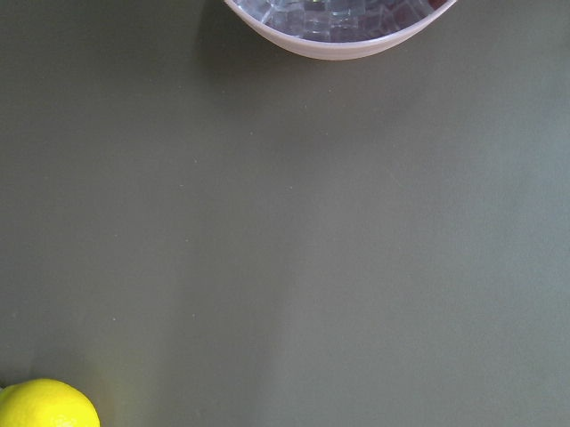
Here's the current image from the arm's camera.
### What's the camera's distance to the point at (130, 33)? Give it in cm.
Roughly 36.3 centimeters.

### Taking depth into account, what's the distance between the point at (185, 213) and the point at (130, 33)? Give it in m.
Around 0.167 meters, point to point.

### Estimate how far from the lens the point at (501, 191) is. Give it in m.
About 0.338 meters from the camera.

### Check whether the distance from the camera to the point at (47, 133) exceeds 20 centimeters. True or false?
True.

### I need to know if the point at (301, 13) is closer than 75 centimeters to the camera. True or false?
True.

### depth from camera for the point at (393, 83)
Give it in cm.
I'd estimate 34.5 centimeters.

